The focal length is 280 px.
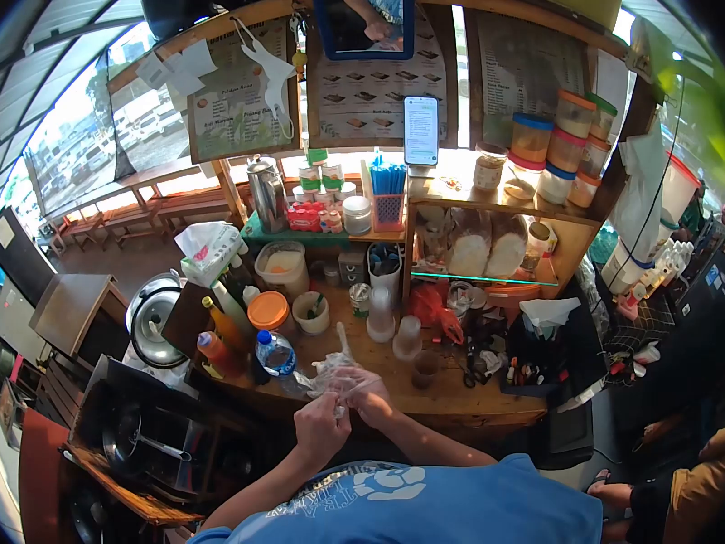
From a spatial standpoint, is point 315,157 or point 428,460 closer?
point 428,460

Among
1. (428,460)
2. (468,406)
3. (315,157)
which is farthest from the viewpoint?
(315,157)

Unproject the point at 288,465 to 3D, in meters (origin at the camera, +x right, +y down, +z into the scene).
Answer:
(-0.116, 0.306, 0.353)

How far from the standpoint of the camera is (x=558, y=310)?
2.102 feet

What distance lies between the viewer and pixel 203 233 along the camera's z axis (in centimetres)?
68.7

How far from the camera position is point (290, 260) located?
39.29 inches

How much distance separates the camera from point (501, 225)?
0.639 metres

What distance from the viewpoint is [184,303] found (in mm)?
715

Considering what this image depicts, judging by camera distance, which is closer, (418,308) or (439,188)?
(439,188)

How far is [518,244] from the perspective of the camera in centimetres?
61.2

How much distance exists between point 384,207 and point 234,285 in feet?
1.752

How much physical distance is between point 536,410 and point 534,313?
1.024ft

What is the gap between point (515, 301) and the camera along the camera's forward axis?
75.8 cm

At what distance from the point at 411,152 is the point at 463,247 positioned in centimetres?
25.4

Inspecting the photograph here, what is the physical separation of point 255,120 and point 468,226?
1.960 feet

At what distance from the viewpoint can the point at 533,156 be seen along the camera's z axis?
47.4 centimetres

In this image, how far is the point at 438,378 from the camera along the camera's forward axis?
781 millimetres

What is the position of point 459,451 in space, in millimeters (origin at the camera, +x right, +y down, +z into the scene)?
(167, 299, 379)

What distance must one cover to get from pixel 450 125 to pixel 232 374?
3.209 feet

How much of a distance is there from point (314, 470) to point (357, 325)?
600 millimetres

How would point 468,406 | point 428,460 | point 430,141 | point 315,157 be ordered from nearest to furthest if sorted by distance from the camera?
1. point 428,460
2. point 430,141
3. point 468,406
4. point 315,157

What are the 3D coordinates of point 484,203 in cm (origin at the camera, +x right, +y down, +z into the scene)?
(26.1, -14.7, 54.4)

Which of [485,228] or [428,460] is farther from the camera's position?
[485,228]
